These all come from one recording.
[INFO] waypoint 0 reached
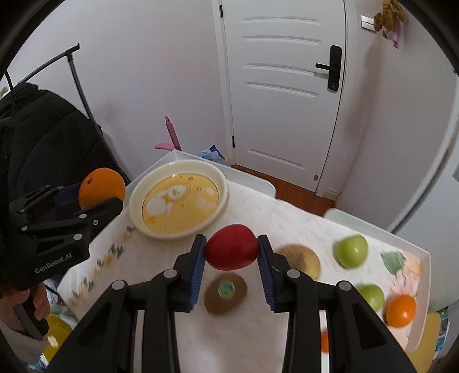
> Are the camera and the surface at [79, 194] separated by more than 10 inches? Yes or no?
no
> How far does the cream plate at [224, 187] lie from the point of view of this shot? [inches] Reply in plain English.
The depth is 12.6 inches.
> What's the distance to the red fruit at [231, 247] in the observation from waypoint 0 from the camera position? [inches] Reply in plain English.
Depth: 4.2 inches.
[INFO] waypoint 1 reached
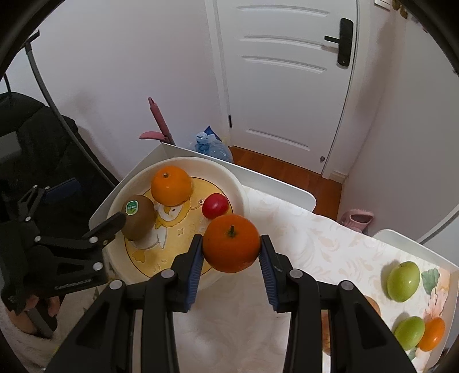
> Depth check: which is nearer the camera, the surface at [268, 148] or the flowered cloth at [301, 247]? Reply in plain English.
The flowered cloth at [301, 247] is closer.
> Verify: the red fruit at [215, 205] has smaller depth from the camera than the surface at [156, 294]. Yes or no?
no
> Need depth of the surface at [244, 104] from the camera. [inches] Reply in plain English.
Its depth is about 41.9 inches.
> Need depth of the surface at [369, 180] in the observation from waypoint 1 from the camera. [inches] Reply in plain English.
The surface at [369, 180] in the observation from waypoint 1 sits about 24.5 inches away.
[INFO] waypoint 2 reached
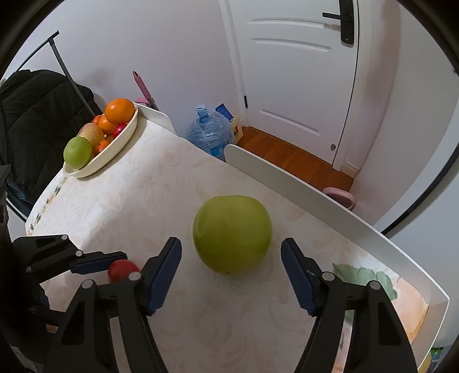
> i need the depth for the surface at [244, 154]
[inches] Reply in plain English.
Looks like 5.7 inches.
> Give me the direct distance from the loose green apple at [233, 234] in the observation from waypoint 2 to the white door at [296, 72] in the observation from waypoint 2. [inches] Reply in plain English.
About 40.8 inches, straight-line.
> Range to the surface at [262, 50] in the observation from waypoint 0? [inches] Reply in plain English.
The depth is 30.3 inches.
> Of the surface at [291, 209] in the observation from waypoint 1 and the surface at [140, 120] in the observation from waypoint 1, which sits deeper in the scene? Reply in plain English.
The surface at [140, 120] in the observation from waypoint 1 is the more distant one.
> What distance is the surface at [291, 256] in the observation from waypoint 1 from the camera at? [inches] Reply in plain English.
It's about 7.6 inches away.
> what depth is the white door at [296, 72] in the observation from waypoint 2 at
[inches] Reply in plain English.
Estimated at 29.7 inches.
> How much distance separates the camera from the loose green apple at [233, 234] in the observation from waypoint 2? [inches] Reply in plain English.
About 3.8 inches.
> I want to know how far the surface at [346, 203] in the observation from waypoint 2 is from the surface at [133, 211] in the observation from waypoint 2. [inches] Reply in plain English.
Close to 19.3 inches.
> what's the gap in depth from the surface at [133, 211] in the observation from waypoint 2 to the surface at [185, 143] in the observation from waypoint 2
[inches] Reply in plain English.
It's 1.7 inches farther away.
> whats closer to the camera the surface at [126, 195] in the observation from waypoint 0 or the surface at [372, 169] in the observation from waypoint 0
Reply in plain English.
The surface at [126, 195] in the observation from waypoint 0, I think.
